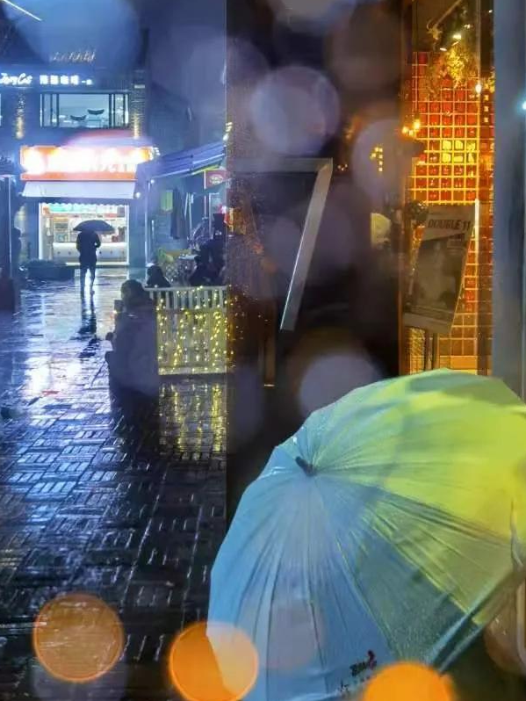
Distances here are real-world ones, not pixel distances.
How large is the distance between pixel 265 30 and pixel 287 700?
13.1 ft

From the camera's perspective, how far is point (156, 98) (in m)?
42.2

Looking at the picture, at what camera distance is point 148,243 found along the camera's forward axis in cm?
3408

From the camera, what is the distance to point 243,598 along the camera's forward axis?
2596 mm

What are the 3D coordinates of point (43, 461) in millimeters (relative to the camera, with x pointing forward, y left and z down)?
(7353, 1782, 892)

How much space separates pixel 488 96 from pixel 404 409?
199cm

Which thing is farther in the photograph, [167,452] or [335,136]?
[167,452]

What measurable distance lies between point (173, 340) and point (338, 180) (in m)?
5.85

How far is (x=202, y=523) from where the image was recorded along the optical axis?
593 cm

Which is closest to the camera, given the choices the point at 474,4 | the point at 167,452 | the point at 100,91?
the point at 474,4

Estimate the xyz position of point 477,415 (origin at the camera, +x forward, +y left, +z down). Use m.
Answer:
(2.59, -0.61, 0.18)

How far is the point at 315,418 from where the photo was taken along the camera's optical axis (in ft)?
9.60

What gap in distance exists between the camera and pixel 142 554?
17.7 ft

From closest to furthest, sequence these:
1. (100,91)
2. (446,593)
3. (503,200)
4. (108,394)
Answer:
(446,593) < (503,200) < (108,394) < (100,91)

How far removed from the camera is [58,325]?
57.0 ft

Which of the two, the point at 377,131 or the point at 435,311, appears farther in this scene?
the point at 377,131

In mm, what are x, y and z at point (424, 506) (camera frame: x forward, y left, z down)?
(2377, -422, 403)

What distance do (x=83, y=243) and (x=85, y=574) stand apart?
754 inches

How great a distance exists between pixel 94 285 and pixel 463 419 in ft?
82.7

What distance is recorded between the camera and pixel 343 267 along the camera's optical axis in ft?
17.9

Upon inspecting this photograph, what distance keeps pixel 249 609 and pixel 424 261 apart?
99.4 inches

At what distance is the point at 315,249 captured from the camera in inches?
213

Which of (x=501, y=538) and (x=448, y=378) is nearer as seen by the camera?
(x=501, y=538)
